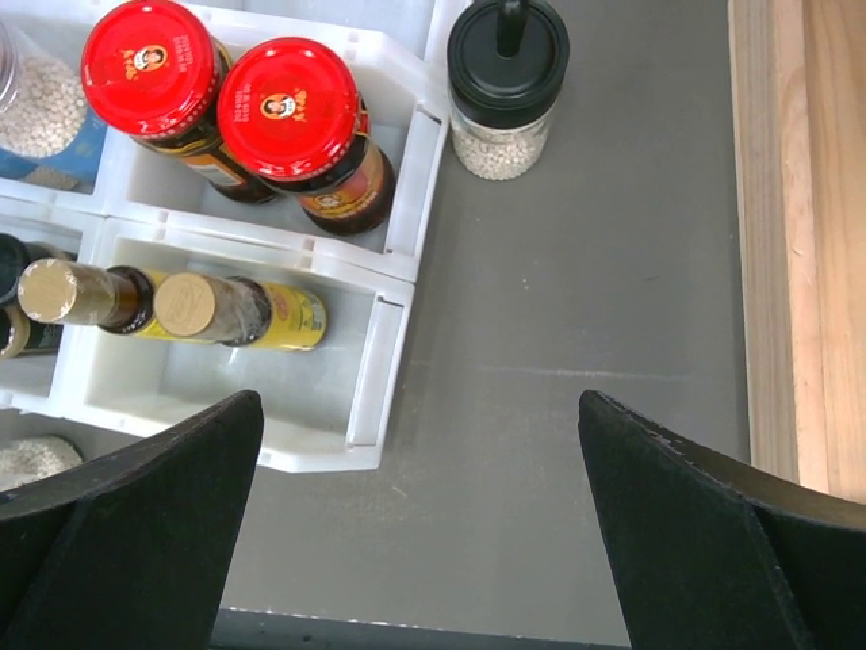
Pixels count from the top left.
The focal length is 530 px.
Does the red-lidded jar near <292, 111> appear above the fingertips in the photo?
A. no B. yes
B.
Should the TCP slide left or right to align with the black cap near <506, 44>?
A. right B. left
A.
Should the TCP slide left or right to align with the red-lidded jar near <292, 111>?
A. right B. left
B.
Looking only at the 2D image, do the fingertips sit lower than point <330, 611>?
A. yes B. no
B.
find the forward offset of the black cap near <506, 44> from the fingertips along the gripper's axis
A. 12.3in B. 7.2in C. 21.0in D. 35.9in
B.
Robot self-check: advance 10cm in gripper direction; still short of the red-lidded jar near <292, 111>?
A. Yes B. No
A.
